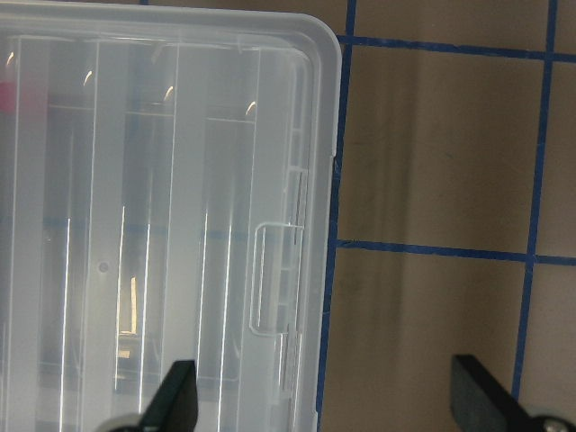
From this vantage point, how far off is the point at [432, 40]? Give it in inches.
The point at [432, 40] sits about 18.7in away.
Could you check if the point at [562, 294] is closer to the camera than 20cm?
no
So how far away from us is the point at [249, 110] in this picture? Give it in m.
I'd estimate 0.437m.
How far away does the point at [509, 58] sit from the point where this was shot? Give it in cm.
Roughly 47.5cm.
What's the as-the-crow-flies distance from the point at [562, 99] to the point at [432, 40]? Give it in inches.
6.5in
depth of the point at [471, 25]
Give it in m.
Roughly 0.473m from the viewpoint.
